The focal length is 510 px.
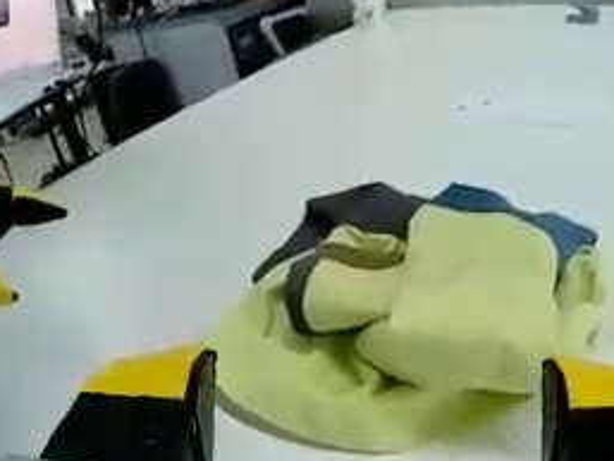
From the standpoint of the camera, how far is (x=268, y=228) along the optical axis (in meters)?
0.462

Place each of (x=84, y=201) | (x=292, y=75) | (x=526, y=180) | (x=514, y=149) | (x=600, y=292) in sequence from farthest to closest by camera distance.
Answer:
(x=292, y=75) > (x=84, y=201) > (x=514, y=149) > (x=526, y=180) > (x=600, y=292)

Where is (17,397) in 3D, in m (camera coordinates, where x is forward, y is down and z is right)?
(0.346, 0.145, -0.232)

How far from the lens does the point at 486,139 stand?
1.567 ft

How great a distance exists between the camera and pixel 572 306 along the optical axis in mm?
257

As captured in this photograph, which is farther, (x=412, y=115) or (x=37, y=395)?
(x=412, y=115)

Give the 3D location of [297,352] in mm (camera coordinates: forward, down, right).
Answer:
(314, 77, -7)

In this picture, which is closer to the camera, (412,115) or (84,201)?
(412,115)

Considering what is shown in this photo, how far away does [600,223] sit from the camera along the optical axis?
0.315m

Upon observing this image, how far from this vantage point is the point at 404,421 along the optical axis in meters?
0.247

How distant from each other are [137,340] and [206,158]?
34.4 cm

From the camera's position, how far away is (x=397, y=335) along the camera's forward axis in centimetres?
26.0

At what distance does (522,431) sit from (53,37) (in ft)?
2.810

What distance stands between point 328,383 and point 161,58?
8.791ft

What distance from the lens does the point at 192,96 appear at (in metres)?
2.618

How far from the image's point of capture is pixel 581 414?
79 mm

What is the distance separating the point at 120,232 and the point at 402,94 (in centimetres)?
40.6

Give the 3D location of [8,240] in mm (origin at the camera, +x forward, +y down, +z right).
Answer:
(642, 34, -430)

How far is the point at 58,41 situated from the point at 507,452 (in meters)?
0.844

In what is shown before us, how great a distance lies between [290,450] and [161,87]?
8.920 ft

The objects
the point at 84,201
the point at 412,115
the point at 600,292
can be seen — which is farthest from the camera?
the point at 84,201

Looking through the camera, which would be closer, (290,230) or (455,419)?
(455,419)

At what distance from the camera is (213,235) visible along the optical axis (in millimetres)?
482
